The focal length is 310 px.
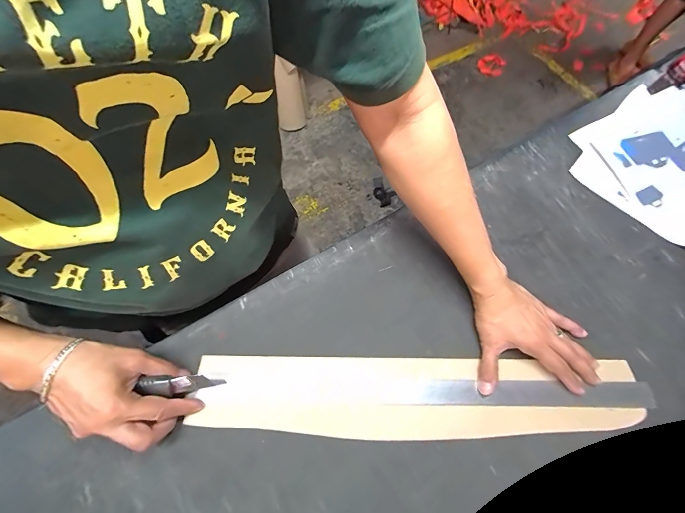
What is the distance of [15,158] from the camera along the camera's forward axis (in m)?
0.185

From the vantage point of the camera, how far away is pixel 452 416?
0.387 meters

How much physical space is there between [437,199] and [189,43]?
254mm

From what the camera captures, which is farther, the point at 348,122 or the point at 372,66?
the point at 348,122

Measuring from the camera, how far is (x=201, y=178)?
0.267m

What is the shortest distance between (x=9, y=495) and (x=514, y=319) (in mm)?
612

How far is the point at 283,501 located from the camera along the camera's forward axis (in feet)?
1.132

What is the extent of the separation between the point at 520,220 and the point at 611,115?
321mm

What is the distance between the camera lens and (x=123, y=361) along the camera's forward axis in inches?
12.89

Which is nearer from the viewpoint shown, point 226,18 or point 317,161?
point 226,18

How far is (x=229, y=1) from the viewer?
16.7 centimetres

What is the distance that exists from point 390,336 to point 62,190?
0.361 m

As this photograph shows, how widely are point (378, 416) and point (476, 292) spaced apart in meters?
0.198

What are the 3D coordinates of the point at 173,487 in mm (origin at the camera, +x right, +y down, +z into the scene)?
(-187, 257, 342)

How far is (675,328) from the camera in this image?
1.436 feet

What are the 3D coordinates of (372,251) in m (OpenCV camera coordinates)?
(0.044, -0.007, 0.456)

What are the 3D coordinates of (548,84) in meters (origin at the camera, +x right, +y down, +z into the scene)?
(1.274, -1.067, 1.906)

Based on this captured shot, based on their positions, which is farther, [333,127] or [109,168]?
[333,127]

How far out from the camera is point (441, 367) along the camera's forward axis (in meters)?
0.403

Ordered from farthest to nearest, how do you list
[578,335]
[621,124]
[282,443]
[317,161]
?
[317,161] > [621,124] > [578,335] > [282,443]

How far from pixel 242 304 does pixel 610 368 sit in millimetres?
499

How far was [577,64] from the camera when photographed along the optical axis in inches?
79.21

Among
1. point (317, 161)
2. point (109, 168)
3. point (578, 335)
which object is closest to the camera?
point (109, 168)
